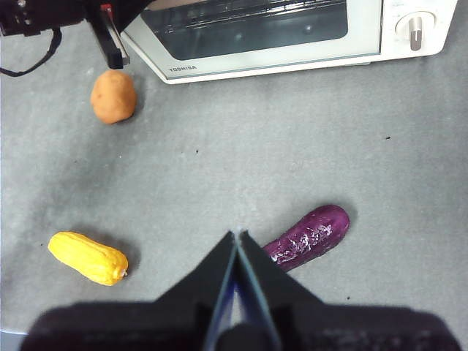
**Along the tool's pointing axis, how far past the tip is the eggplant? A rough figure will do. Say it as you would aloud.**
Eighteen centimetres.

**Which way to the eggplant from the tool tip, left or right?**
Right.

